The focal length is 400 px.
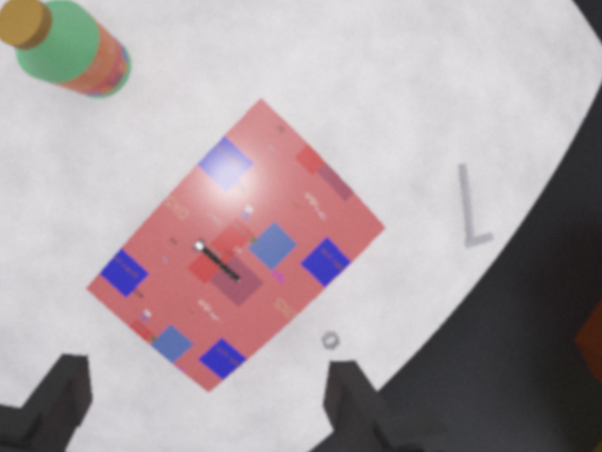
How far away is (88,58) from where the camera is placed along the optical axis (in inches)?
8.00

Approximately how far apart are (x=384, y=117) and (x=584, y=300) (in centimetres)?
174.7

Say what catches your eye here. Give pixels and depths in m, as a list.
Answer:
- book (255, 232): 0.306 m
- bottle (63, 45): 0.179 m
- hex key (468, 212): 0.361 m
- nut (332, 345): 0.366 m
- bolt (215, 259): 0.296 m

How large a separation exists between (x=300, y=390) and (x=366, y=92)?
0.286 m

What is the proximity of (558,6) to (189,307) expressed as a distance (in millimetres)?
513

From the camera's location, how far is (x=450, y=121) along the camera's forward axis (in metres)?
0.351

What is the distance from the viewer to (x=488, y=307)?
1385mm

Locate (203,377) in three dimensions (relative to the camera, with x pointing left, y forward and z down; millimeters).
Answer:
(81, 322, 133)

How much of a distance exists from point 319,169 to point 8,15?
23.7cm

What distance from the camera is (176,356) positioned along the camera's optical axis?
1.029 feet

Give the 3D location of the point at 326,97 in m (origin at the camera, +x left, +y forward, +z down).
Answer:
(-0.025, 0.328, -0.108)

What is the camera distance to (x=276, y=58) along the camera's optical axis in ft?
1.032

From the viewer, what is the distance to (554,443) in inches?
66.10

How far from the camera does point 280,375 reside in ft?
1.210

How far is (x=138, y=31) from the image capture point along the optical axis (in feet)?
0.948
